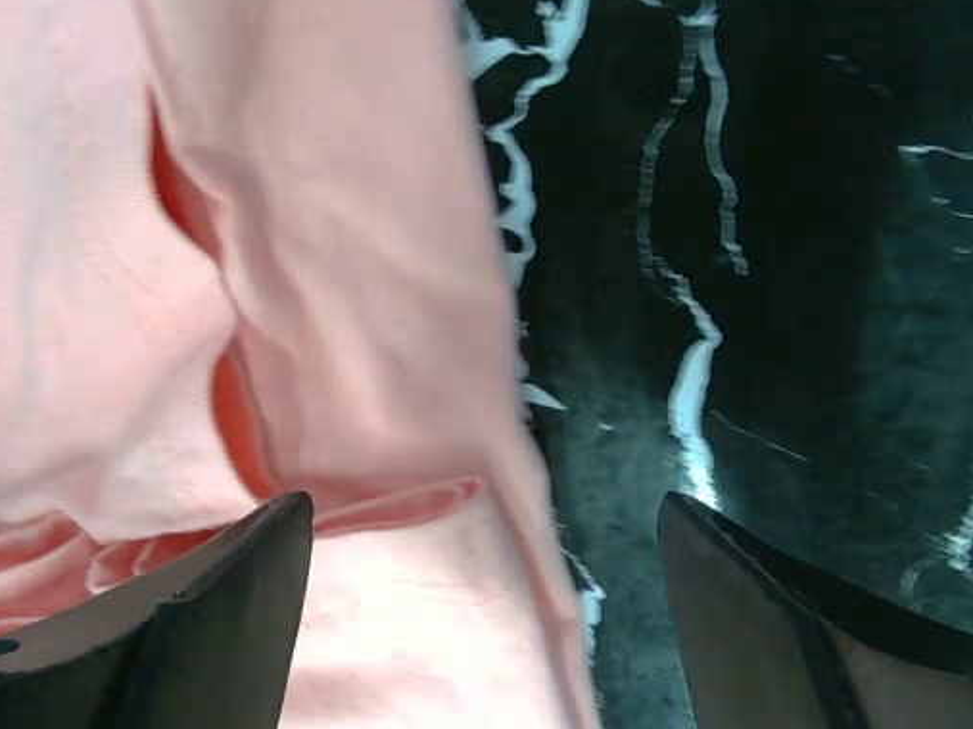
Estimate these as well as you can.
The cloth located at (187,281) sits 0.083 metres from the gripper's fingertips.
